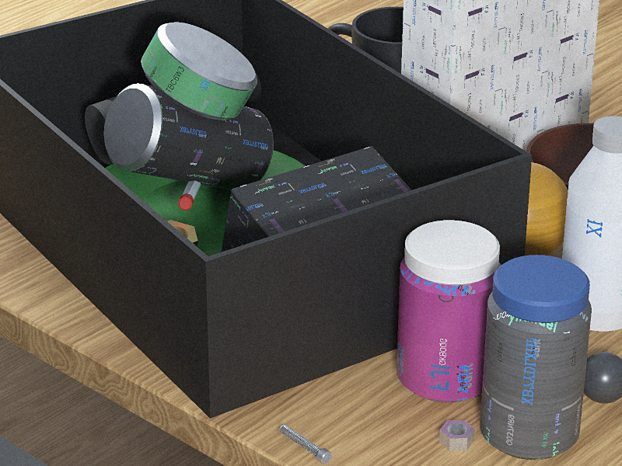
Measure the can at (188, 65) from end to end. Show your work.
Physical size ≈ 8.4 cm
Opposite edges: (150, 42), (246, 100)
Size in pixels = √((246 − 150)² + (100 − 42)²) = 112 px
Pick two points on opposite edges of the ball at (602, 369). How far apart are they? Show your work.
Physical size ≈ 3.3 cm
Opposite edges: (602, 352), (602, 402)
Size in pixels = 402 − 352 = 50 px
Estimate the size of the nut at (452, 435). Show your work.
Physical size ≈ 2.2 cm
Opposite edges: (439, 435), (473, 435)
Size in pixels = 473 − 439 = 34 px
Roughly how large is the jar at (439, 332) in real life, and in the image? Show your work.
Physical size ≈ 11.9 cm
Opposite edges: (430, 400), (456, 221)
Size in pixels = √((456 − 430)² + (400 − 221)²) = 181 px
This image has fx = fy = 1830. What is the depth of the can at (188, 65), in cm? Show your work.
Depth = focal length × physical size ÷ size in pixels = 1830 × 8.4 ÷ 112 = 137.2 cm
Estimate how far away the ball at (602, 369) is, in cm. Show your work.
Depth = focal length × physical size ÷ size in pixels = 1830 × 3.3 ÷ 50 = 120.8 cm
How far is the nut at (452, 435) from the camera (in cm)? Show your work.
Depth = focal length × physical size ÷ size in pixels = 1830 × 2.2 ÷ 34 = 118.4 cm
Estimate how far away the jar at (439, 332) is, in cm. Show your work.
Depth = focal length × physical size ÷ size in pixels = 1830 × 11.9 ÷ 181 = 120.3 cm
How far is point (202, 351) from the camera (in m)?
1.175
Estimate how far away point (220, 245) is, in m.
1.363
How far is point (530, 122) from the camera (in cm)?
148.6
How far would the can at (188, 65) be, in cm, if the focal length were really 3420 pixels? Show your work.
Depth = focal length × physical size ÷ size in pixels = 3420 × 8.4 ÷ 112 = 256.5 cm
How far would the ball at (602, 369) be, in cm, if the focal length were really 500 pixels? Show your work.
Depth = focal length × physical size ÷ size in pixels = 500 × 3.3 ÷ 50 = 33.0 cm
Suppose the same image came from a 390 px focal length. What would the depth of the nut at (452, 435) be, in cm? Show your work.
Depth = focal length × physical size ÷ size in pixels = 390 × 2.2 ÷ 34 = 25.2 cm
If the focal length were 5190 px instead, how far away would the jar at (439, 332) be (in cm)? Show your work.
Depth = focal length × physical size ÷ size in pixels = 5190 × 11.9 ÷ 181 = 341.2 cm
